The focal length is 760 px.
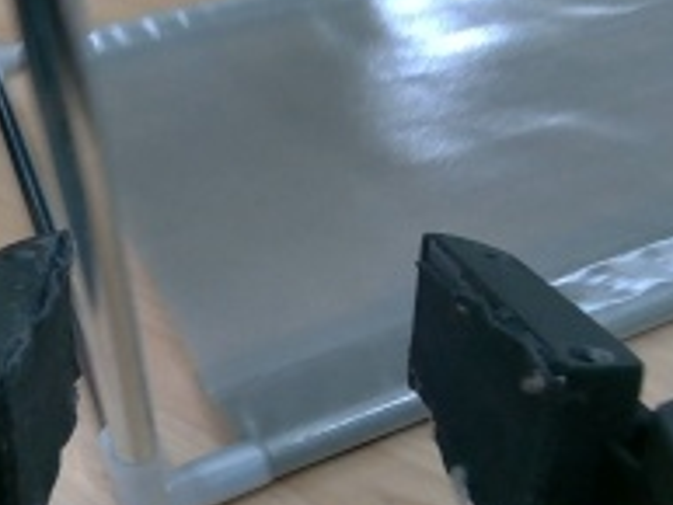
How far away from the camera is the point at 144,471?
0.587 ft

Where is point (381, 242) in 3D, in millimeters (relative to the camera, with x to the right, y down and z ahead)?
(13, -3, 255)

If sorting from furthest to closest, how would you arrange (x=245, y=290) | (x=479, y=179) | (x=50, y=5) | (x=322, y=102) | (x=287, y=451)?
(x=322, y=102)
(x=479, y=179)
(x=245, y=290)
(x=287, y=451)
(x=50, y=5)

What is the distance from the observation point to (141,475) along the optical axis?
0.179m

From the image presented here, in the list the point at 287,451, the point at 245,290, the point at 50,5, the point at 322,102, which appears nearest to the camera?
the point at 50,5

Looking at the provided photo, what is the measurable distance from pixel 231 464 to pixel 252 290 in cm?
6.5

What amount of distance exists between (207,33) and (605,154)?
19.6 cm

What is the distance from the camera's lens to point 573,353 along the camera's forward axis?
79mm

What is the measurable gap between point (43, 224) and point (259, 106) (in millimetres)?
110

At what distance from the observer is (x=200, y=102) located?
0.327 m

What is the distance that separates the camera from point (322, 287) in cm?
23.8

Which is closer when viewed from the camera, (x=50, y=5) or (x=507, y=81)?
(x=50, y=5)

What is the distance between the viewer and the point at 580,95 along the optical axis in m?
0.327

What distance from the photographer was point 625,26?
14.82 inches

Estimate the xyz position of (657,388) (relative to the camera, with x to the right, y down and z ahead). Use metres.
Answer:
(0.080, 0.035, 0.213)

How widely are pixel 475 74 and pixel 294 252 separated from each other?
0.455ft

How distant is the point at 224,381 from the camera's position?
0.684 ft

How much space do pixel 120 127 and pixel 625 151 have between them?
0.194m

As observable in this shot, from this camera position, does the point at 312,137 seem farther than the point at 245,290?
Yes

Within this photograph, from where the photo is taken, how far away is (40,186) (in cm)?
27.7

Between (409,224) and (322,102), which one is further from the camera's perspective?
(322,102)

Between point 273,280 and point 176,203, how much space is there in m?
0.056

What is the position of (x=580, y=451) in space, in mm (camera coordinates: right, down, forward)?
(22, 19, 78)
